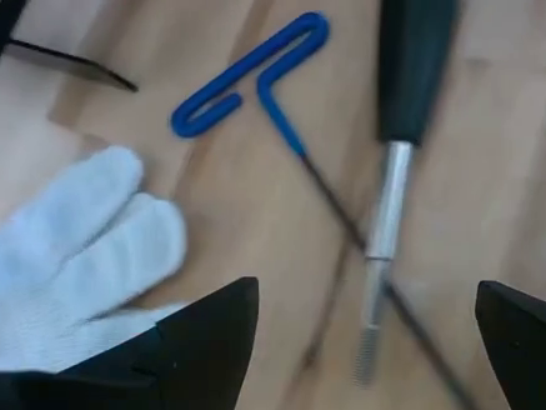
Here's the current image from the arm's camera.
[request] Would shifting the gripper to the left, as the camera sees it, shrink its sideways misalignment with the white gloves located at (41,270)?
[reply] yes
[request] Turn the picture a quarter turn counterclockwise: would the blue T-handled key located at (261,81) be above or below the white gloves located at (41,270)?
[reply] above
